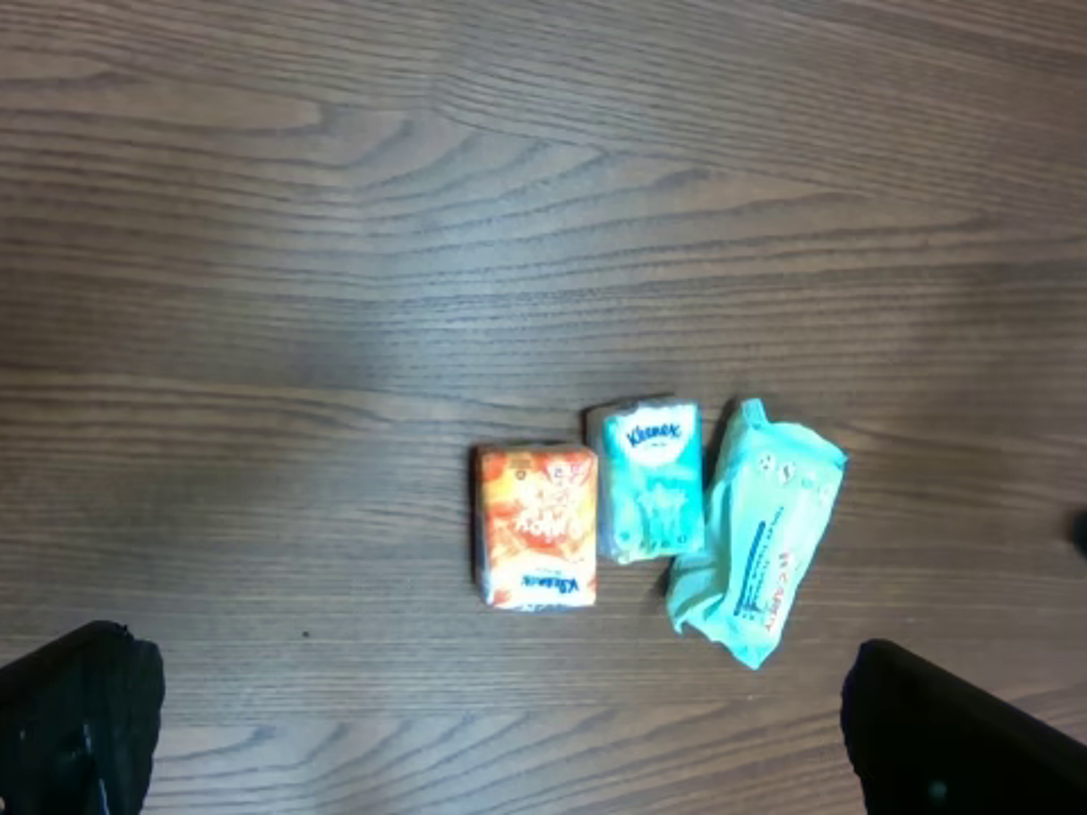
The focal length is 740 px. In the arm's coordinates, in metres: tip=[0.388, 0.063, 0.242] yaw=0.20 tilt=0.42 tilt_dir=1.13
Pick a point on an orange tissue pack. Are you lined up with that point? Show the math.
Orange tissue pack: at (535, 490)
Spot straight below the gripper: (354, 416)
Offset right in the picture ≈ 0.077 m
Offset up in the picture ≈ -0.031 m
Picture right, in the arm's axes = (cos(yaw), sin(yaw)) = (cos(0.20), sin(0.20)) = (0.980, 0.199)
Picture up, in the arm's axes = (-sin(yaw), cos(yaw)) = (-0.199, 0.980)
Move = offset right × picture right + offset up × picture up = 0.077 × (0.980, 0.199) + (-0.031) × (-0.199, 0.980) = (0.082, -0.015) m
Target = tip + move = (0.388, 0.063) + (0.082, -0.015) = (0.470, 0.048) m
Distance to move = √(0.082² + (-0.015)²) = 0.083 m
Lined up (within 0.02 m)? 0.083 ≥ 0.02, so no
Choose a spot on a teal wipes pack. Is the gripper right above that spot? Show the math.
Teal wipes pack: at (777, 472)
Spot straight below the gripper: (354, 416)
Offset right in the picture ≈ 0.206 m
Offset up in the picture ≈ -0.030 m
Picture right, in the arm's axes = (cos(yaw), sin(yaw)) = (cos(0.20), sin(0.20)) = (0.980, 0.199)
Picture up, in the arm's axes = (-sin(yaw), cos(yaw)) = (-0.199, 0.980)
Move = offset right × picture right + offset up × picture up = 0.206 × (0.980, 0.199) + (-0.030) × (-0.199, 0.980) = (0.208, 0.012) m
Target = tip + move = (0.388, 0.063) + (0.208, 0.012) = (0.596, 0.075) m
Distance to move = √(0.208² + 0.012²) = 0.208 m
Lined up (within 0.02 m)? 0.208 ≥ 0.02, so no
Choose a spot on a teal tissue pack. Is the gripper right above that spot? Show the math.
Teal tissue pack: at (642, 433)
Spot straight below the gripper: (354, 416)
Offset right in the picture ≈ 0.128 m
Offset up in the picture ≈ -0.007 m
Picture right, in the arm's axes = (cos(yaw), sin(yaw)) = (cos(0.20), sin(0.20)) = (0.980, 0.199)
Picture up, in the arm's axes = (-sin(yaw), cos(yaw)) = (-0.199, 0.980)
Move = offset right × picture right + offset up × picture up = 0.128 × (0.980, 0.199) + (-0.007) × (-0.199, 0.980) = (0.127, 0.019) m
Target = tip + move = (0.388, 0.063) + (0.127, 0.019) = (0.515, 0.082) m
Distance to move = √(0.127² + 0.019²) = 0.128 m
Lined up (within 0.02 m)? 0.128 ≥ 0.02, so no
